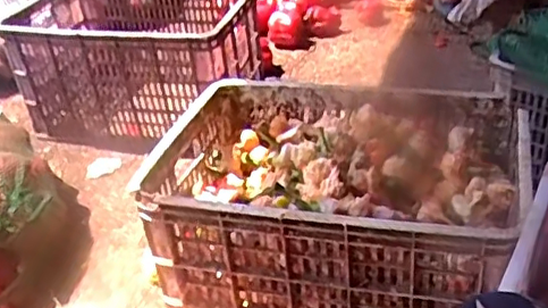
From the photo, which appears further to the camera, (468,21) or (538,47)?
(468,21)

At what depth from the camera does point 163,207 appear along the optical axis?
83.4cm

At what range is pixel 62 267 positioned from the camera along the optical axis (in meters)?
1.178

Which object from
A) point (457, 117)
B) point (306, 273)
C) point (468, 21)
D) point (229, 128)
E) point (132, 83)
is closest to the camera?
point (306, 273)

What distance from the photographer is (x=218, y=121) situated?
1109mm

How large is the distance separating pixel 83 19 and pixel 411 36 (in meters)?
0.934

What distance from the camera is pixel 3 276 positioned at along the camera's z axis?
1084 millimetres

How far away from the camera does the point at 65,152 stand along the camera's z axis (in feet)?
5.162

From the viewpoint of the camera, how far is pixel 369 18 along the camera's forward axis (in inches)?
87.54

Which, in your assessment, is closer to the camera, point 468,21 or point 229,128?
point 229,128

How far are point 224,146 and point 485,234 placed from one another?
0.518m

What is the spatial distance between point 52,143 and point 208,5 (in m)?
0.535

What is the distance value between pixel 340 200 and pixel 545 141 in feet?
1.634

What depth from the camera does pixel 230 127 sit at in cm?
113.0

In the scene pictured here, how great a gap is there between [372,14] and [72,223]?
1.316m

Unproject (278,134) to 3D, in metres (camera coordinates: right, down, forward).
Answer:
(0.009, -0.033, 1.087)

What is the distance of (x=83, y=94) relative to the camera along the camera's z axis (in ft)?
4.971

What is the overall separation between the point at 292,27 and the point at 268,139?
1042 millimetres

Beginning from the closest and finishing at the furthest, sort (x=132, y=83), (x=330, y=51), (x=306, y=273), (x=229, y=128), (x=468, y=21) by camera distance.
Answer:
1. (x=306, y=273)
2. (x=229, y=128)
3. (x=132, y=83)
4. (x=468, y=21)
5. (x=330, y=51)

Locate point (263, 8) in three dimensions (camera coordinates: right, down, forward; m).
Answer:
(-0.033, -0.510, 2.267)

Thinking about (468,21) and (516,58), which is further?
(468,21)

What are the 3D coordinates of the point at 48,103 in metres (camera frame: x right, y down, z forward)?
(-0.530, -0.117, 1.569)

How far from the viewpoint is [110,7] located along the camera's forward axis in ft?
5.858
